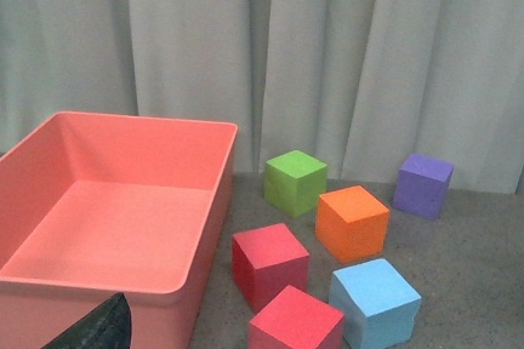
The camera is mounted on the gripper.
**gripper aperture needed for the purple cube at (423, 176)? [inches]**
Somewhere near 2.5 in.

